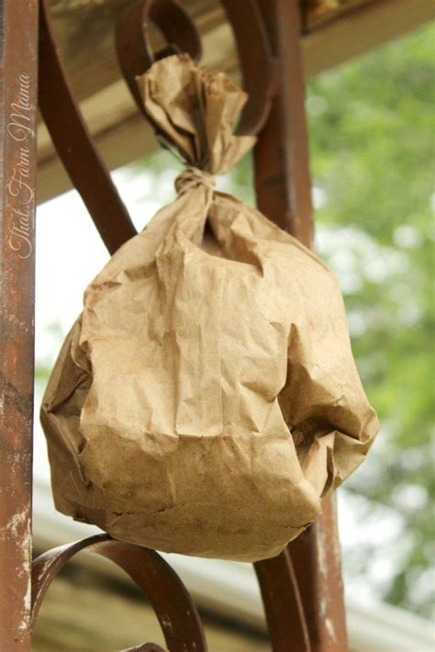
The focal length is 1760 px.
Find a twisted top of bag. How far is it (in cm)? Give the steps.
Pixel: (195, 116)
Edges: (162, 59), (227, 171)
Apparent size = √((227 − 162)² + (171 − 59)²) = 129 px
Real size ≈ 6.5 cm
Distance = focal length × real size / apparent size = 1760 × 6.5 / 129 = 88.7 cm
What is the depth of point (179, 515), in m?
0.77
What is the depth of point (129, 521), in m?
0.78
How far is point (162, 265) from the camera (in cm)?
80.5
